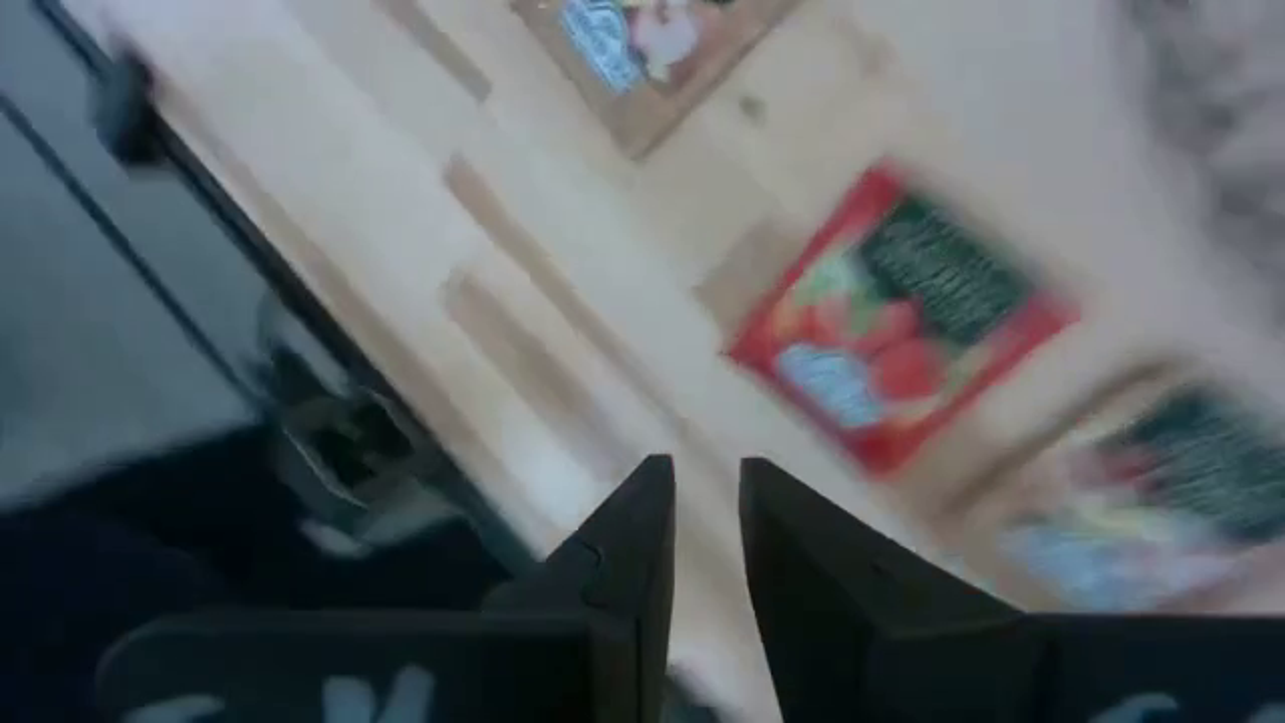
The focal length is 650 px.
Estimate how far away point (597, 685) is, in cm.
3.9
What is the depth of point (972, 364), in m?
0.181
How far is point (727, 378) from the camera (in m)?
0.219
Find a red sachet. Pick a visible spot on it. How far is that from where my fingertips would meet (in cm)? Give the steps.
Where the fingertips would meet: pixel (708, 477), depth ~ 10.9 cm
Red sachet: pixel (902, 324), depth ~ 18.6 cm
Ahead = object depth - fingertip depth = 18.6 - 10.9 = 7.7 cm
Right of the fingertips ~ 6.3 cm
Down from the fingertips ~ -3.1 cm
Distance = sqrt(ahead**2 + right**2 + down**2) = sqrt(7.7**2 + 6.3**2 + (-3.1)**2) = 10.4 cm
